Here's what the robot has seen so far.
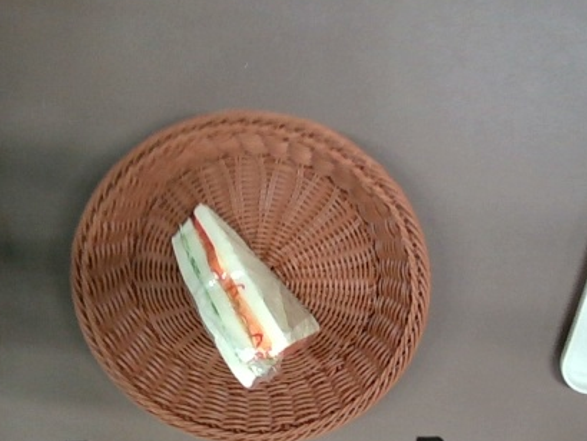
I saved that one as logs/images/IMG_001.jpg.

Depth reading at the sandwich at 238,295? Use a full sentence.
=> The sandwich at 238,295 has a depth from the camera of 16.4 inches.
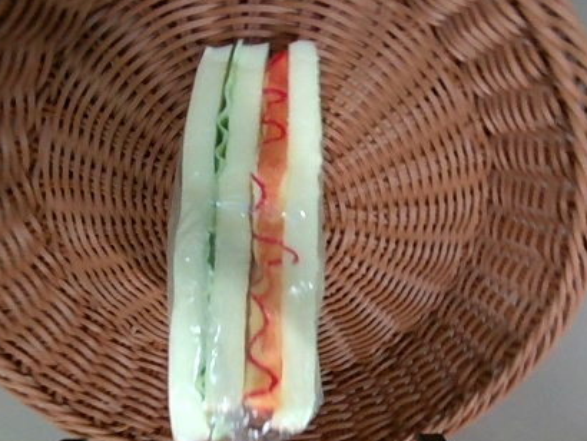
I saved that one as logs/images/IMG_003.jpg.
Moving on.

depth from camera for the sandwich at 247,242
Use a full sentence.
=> Along the camera's viewing axis, the sandwich at 247,242 is 7.8 inches out.
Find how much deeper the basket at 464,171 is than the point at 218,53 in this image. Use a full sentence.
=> The basket at 464,171 is more remote from the camera than the point at 218,53 by 1.4 inches.
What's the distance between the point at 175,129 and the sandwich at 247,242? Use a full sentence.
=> Measured in 3D, the distance from the point at 175,129 to the sandwich at 247,242 is 3.2 inches.
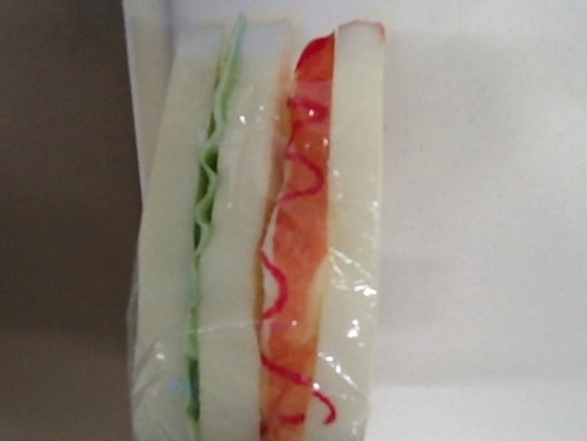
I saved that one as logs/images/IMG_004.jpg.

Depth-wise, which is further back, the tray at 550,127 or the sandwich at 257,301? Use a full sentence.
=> Out of the tray at 550,127 and the sandwich at 257,301, the one further from the camera is the tray.
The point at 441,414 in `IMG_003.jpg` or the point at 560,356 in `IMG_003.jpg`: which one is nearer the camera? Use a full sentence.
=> Out of the point at 441,414 in `IMG_003.jpg` and the point at 560,356 in `IMG_003.jpg`, closest to the camera is the point at 441,414 in `IMG_003.jpg`.
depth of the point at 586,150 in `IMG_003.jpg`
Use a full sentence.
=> From the lens, the point at 586,150 in `IMG_003.jpg` is about 8.4 inches away.
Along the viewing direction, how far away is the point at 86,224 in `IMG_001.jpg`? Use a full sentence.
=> The z-distance from the camera to the point at 86,224 in `IMG_001.jpg` is 17.6 inches.
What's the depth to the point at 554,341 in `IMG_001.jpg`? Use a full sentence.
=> Along the camera's viewing axis, the point at 554,341 in `IMG_001.jpg` is 20.4 inches out.
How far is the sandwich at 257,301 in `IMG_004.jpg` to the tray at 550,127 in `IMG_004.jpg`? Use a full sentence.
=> From the sandwich at 257,301 in `IMG_004.jpg` to the tray at 550,127 in `IMG_004.jpg` it is 5.2 inches.
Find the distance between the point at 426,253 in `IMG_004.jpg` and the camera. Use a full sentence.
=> The camera sees the point at 426,253 in `IMG_004.jpg` at a depth of 8.5 inches.
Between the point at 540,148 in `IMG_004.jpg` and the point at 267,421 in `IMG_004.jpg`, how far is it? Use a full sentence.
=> The distance separating the point at 267,421 in `IMG_004.jpg` and the point at 540,148 in `IMG_004.jpg` is roughly 5.6 inches.
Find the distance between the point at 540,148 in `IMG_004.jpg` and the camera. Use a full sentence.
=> Along the camera's viewing axis, the point at 540,148 in `IMG_004.jpg` is 7.6 inches out.
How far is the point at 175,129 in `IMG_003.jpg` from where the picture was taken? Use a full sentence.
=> In camera coordinates, the point at 175,129 in `IMG_003.jpg` has a depth of 10.0 inches.
